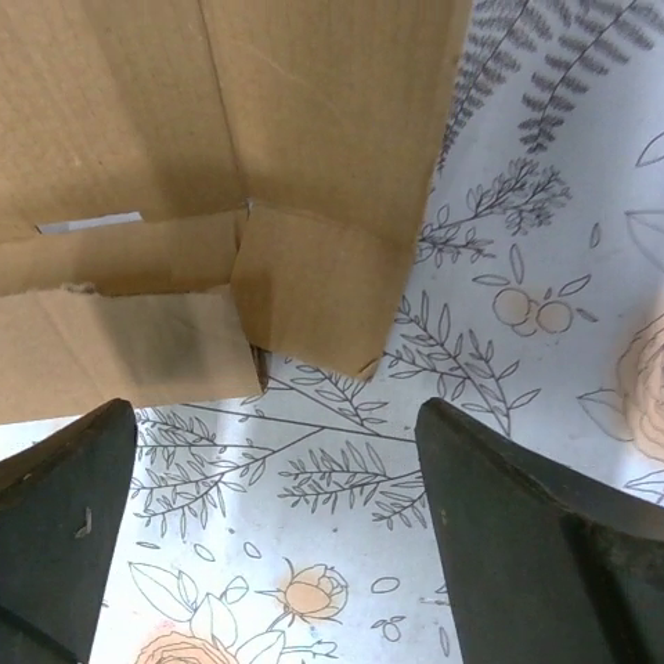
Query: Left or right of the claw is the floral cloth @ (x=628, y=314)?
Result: right
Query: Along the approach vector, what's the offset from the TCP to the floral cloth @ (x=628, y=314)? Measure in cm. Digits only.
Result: 1.6
